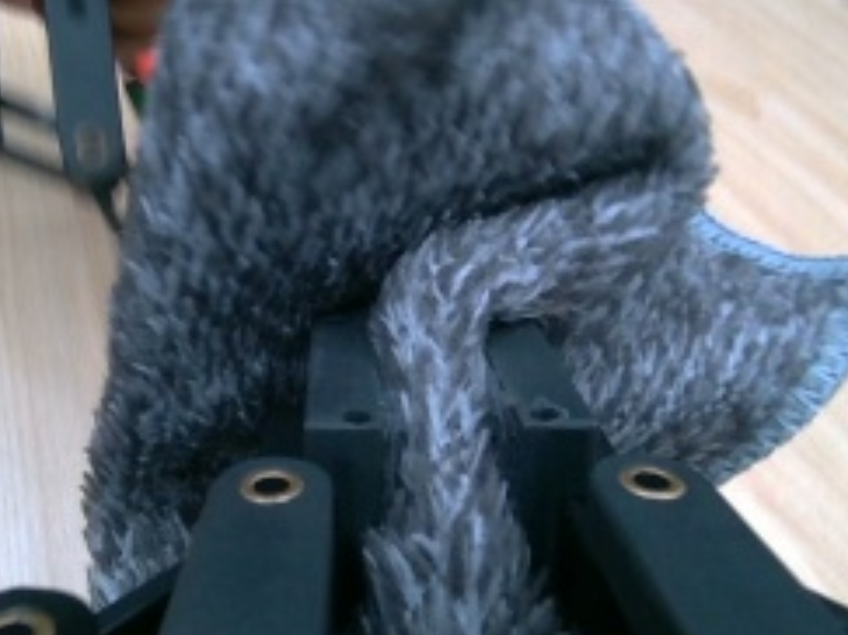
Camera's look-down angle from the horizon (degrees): 47
